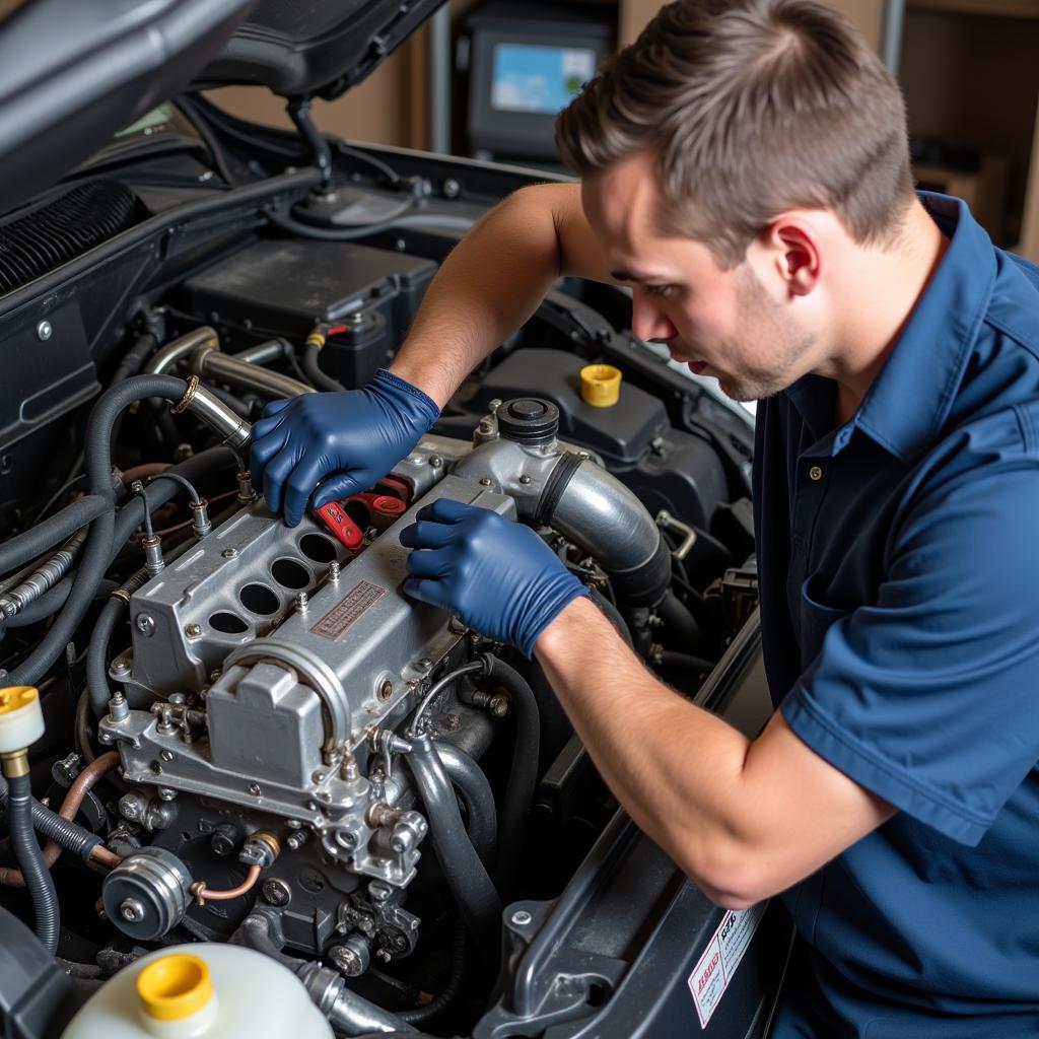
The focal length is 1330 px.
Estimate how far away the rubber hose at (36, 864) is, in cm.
114.9
